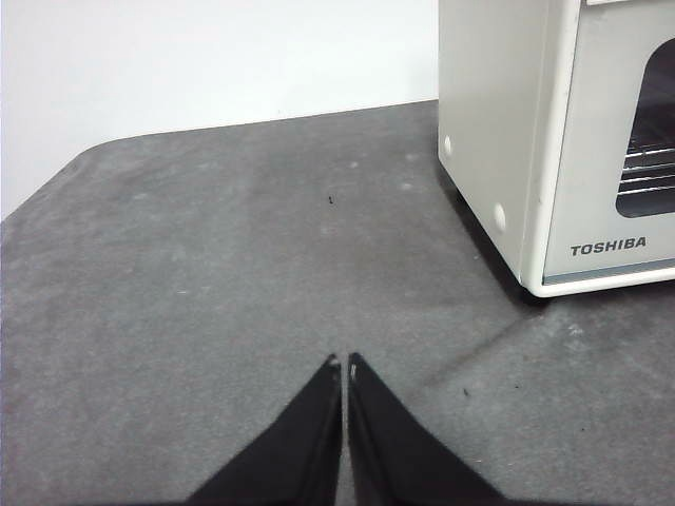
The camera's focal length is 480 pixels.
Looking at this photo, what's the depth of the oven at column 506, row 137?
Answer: About 0.270 m.
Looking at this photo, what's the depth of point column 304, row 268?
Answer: About 0.374 m.
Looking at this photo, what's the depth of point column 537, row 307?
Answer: About 0.306 m.
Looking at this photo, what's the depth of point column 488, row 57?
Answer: About 0.281 m.
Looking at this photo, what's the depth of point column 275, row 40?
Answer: About 0.652 m.
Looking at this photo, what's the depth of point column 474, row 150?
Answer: About 0.334 m.
